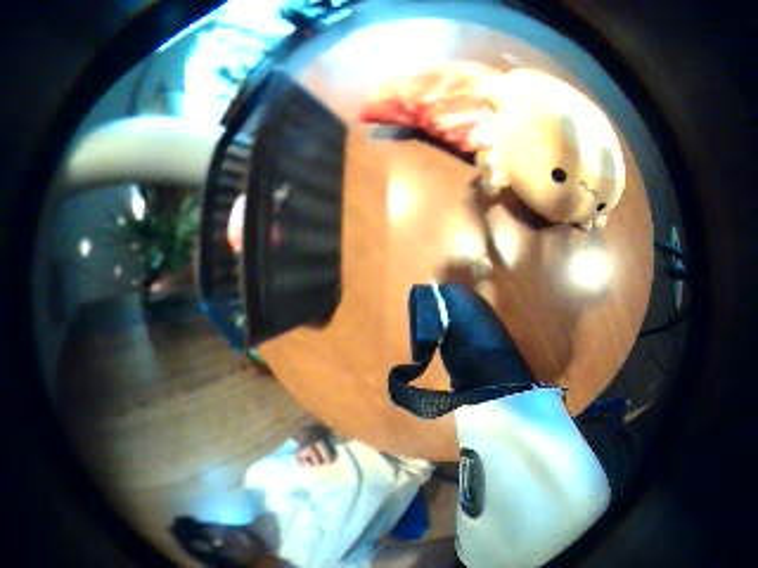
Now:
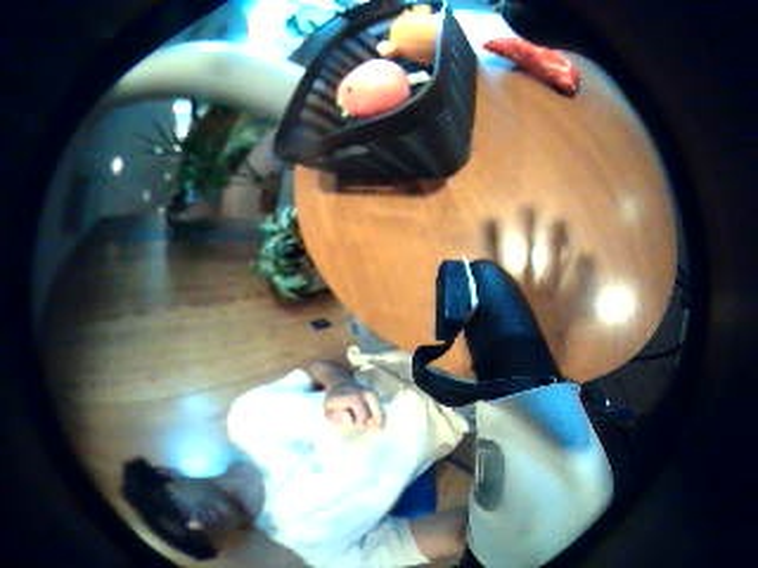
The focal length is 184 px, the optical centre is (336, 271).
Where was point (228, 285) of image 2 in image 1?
[214, 362]
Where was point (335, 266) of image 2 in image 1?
[284, 361]
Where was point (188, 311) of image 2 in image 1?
[184, 397]
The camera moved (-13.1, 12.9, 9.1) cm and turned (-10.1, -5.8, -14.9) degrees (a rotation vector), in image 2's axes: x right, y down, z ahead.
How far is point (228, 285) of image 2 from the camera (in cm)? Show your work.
Same point in image 1: (214, 362)
Lens distortion: too large to triangulate
Depth ≈ 118.0 cm
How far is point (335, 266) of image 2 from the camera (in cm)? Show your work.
Same point in image 1: (284, 361)
Lens distortion: too large to triangulate
Depth ≈ 38.8 cm
